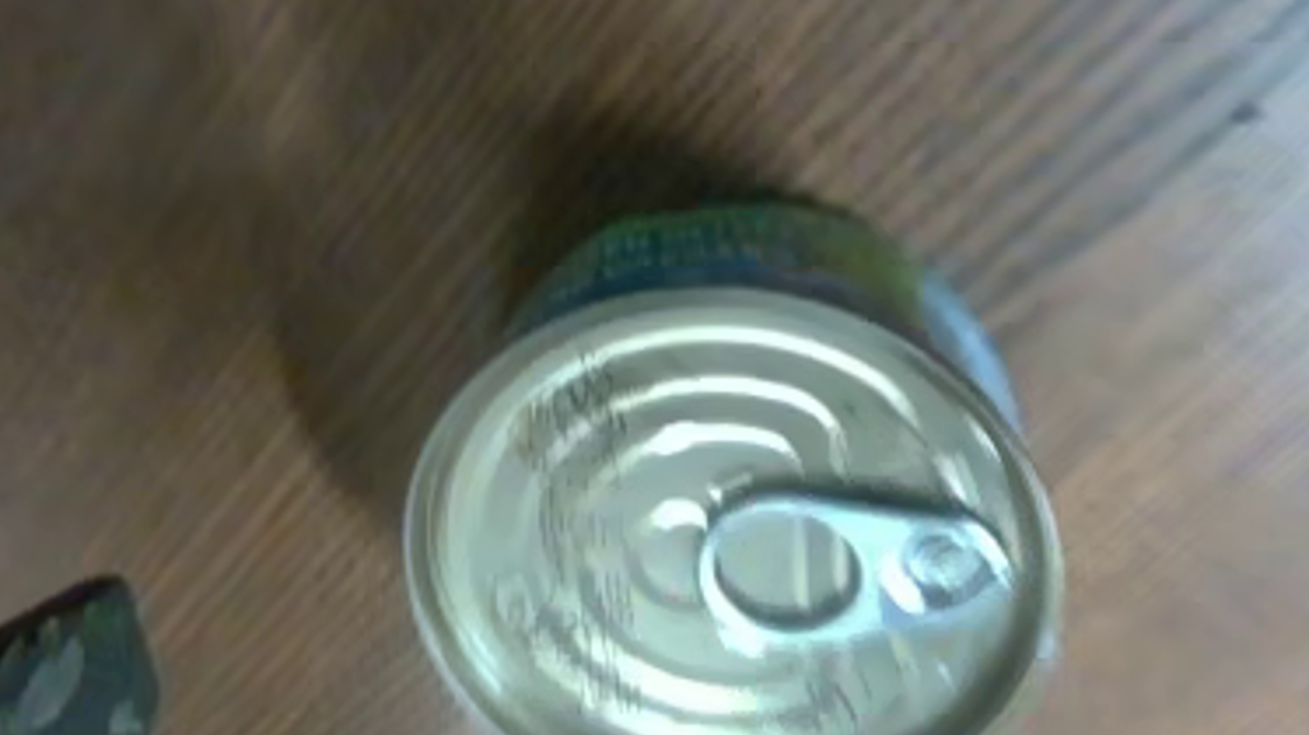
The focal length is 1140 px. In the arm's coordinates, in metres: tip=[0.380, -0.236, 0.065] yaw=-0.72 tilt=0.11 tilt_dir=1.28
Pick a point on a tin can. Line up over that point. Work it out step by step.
Tin can: at (736, 540)
Spot straight below the gripper: (760, 431)
Gap right in the picture ≈ -0.002 m
Gap up in the picture ≈ -0.015 m
Picture right, in the arm's axes = (cos(yaw), sin(yaw)) = (cos(-0.72), sin(-0.72)) = (0.752, -0.659)
Picture up, in the arm's axes = (-sin(yaw), cos(yaw)) = (0.659, 0.752)
Move = gap right · picture right + gap up · picture up = -0.002 · (0.752, -0.659) + (-0.015) · (0.659, 0.752) = (-0.011, -0.010) m
New position = tip + move = (0.380, -0.236) + (-0.011, -0.010) = (0.369, -0.246) m
Length of the move = √((-0.011)² + (-0.010)²) = 0.015 m
Already lined up (within 0.02 m)? 0.015 < 0.02, so yes
